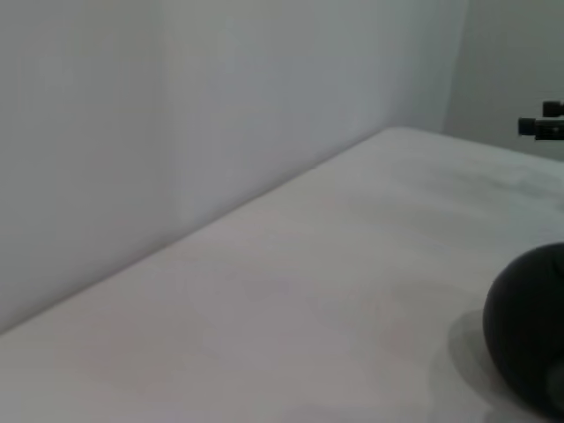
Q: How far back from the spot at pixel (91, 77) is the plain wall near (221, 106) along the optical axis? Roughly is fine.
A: Approximately 12 cm.
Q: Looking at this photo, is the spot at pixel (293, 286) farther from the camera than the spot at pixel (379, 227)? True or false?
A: False
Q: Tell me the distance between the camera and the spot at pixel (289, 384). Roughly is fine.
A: That's 32 cm.
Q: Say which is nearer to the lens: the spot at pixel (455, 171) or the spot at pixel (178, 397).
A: The spot at pixel (178, 397) is closest.
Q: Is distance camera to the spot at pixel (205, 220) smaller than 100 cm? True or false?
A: True
